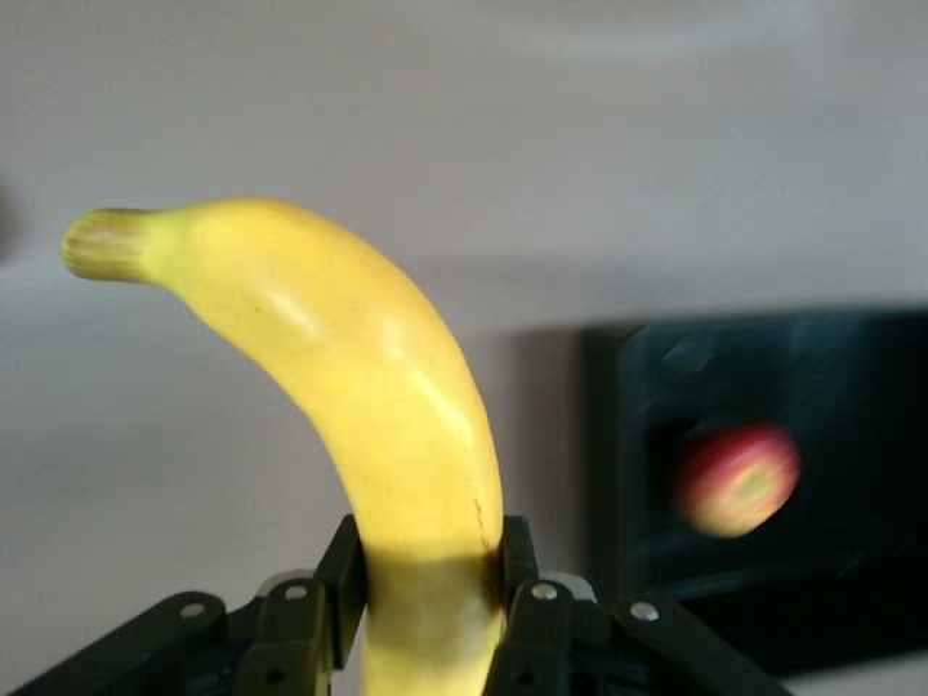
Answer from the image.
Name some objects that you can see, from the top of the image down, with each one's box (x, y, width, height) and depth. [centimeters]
1. black plastic bin: [583, 310, 345, 366], 45.3 cm
2. red apple: [671, 423, 129, 115], 37.2 cm

